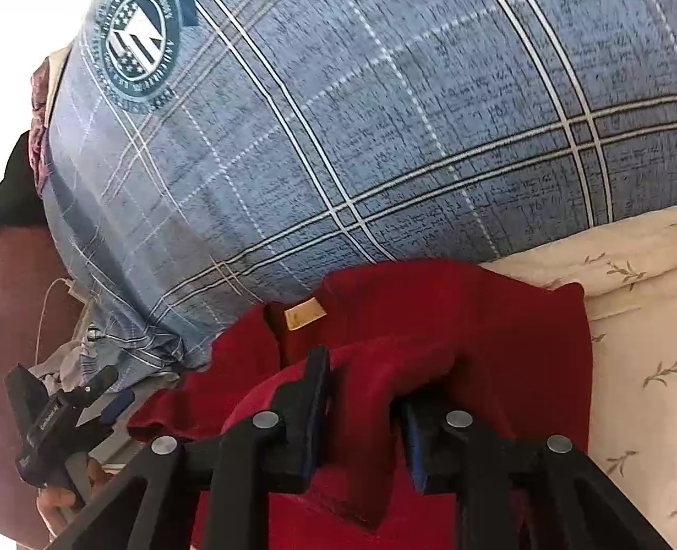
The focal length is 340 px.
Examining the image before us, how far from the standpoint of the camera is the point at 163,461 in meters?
0.062

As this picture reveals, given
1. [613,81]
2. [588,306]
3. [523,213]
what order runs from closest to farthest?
[613,81]
[588,306]
[523,213]

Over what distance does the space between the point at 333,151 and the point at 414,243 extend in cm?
8.2

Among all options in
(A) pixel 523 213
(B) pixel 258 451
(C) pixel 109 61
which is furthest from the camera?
(C) pixel 109 61

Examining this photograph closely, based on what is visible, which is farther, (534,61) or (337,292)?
(337,292)

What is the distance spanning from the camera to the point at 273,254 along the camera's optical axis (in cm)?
27.7

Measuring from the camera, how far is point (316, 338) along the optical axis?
0.285 meters

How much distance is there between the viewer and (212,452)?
2.81 inches

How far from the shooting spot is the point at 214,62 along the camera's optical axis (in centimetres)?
19.5

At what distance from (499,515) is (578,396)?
0.113 metres

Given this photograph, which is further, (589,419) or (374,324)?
(374,324)

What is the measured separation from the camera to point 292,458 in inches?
2.69

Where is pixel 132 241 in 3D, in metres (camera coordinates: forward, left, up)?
(0.367, 0.259, 0.040)

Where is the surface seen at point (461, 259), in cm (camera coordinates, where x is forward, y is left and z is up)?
(22.3, -8.5, 1.0)

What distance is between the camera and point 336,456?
8.3cm

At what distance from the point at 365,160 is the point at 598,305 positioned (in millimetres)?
165

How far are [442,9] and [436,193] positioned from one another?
0.360ft

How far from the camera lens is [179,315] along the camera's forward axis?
1.342 ft

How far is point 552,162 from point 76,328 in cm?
82.3

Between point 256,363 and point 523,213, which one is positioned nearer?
point 523,213

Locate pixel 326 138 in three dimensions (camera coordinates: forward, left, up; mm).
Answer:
(202, 8, 86)

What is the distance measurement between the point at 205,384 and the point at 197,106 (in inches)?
11.01

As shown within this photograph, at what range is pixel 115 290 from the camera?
0.439 m
